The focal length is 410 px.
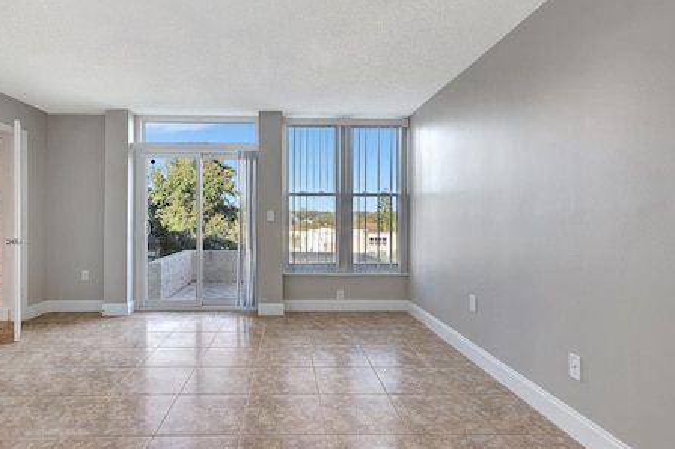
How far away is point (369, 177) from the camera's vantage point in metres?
5.21

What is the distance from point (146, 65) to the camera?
10.5ft

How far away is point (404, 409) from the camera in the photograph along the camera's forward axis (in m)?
2.54

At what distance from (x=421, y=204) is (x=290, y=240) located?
1623 mm

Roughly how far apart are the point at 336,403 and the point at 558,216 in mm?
1677

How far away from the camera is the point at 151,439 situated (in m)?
2.05

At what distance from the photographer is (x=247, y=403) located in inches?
98.4

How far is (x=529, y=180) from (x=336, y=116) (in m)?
2.87

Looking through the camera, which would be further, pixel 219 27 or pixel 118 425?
pixel 219 27

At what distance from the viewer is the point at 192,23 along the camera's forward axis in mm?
2539

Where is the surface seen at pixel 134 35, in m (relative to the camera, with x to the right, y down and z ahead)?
(-1.39, -1.29, 2.66)

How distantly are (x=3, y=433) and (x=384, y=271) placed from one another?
13.1 ft

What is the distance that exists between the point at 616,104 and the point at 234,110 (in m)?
3.68

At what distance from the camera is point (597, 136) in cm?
215

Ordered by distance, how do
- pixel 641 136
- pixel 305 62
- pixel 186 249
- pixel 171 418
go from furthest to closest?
1. pixel 186 249
2. pixel 305 62
3. pixel 171 418
4. pixel 641 136

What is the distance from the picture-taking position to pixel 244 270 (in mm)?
4951

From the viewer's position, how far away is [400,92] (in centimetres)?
420

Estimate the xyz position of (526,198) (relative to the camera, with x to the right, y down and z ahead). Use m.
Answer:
(1.15, -0.16, 2.72)

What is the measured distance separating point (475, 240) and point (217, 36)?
2466mm

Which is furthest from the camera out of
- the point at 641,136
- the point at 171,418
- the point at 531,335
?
the point at 531,335

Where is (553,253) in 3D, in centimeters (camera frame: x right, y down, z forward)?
(119, 16, 247)

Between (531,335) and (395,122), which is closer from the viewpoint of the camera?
(531,335)
